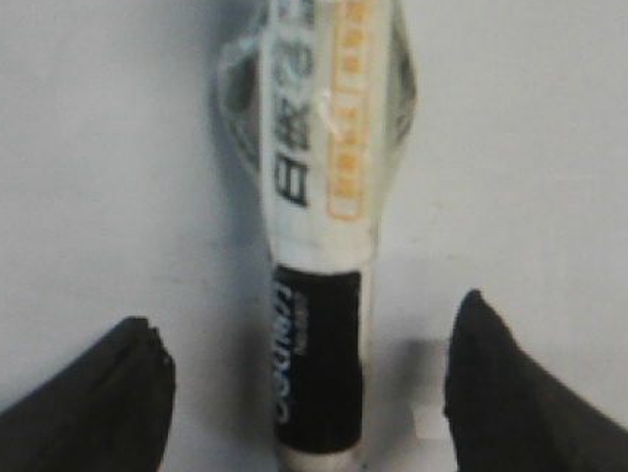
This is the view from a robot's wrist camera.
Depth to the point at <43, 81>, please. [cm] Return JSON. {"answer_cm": 11.1}
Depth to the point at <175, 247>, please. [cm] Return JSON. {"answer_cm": 12.4}
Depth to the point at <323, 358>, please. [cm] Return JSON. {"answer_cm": 10.5}
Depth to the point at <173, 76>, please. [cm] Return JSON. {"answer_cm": 11.3}
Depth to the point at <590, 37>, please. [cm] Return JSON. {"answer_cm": 11.7}
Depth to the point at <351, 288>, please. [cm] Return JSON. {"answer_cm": 10.3}
